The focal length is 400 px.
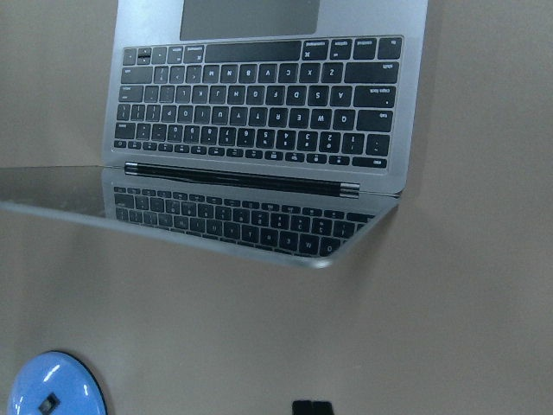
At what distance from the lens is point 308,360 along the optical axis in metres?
0.334

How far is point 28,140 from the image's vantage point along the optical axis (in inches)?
18.55

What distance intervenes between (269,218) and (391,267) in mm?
153

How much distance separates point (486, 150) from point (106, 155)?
351 millimetres

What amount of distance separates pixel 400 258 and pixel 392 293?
28 millimetres

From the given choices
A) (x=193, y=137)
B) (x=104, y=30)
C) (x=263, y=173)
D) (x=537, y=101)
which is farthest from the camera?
(x=104, y=30)

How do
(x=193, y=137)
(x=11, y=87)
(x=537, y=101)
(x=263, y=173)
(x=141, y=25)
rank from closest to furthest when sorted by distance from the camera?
1. (x=537, y=101)
2. (x=263, y=173)
3. (x=193, y=137)
4. (x=141, y=25)
5. (x=11, y=87)

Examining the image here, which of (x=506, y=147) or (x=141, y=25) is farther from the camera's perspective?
(x=141, y=25)

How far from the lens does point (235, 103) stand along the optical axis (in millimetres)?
355

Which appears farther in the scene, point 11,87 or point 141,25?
point 11,87

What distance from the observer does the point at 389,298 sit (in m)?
0.311

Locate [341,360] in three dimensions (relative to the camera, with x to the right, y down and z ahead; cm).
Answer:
(5.2, 12.5, 32.4)

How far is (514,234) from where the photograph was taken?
0.918ft

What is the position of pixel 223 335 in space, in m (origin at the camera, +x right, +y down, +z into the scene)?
(-0.050, 0.118, 0.365)

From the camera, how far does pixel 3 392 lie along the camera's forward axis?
0.480 metres

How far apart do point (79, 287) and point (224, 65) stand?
11.15 inches

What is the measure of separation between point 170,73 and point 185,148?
0.245 feet

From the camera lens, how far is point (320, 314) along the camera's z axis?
331mm

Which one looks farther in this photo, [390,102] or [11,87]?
[11,87]

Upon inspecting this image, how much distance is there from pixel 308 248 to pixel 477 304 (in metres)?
0.203

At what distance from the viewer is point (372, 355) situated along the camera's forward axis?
315mm

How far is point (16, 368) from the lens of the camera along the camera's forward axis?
47.0 centimetres

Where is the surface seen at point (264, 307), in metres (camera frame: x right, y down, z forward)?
(-0.011, 0.089, 0.350)
